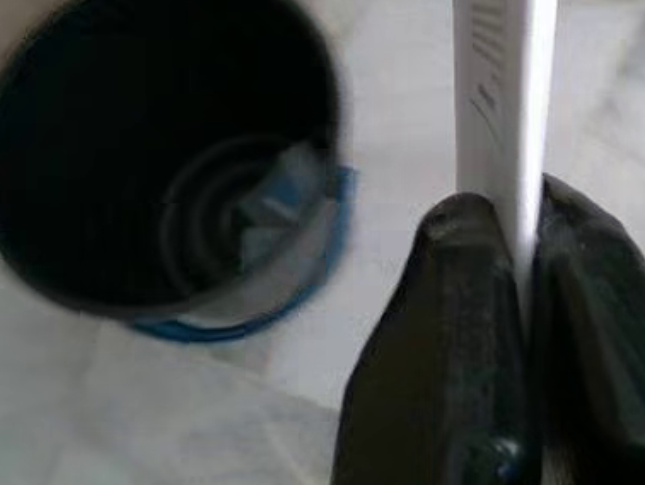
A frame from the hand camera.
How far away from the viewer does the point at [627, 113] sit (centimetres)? It's 76.2 centimetres away.
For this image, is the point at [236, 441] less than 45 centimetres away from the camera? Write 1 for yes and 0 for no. 0
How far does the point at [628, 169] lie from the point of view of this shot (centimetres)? Estimated at 74.9 centimetres.
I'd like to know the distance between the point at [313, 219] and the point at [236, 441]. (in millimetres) About 344 millimetres.
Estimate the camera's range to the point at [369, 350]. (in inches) It's 2.6 inches away.
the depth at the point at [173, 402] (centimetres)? Depth: 78.6 centimetres.
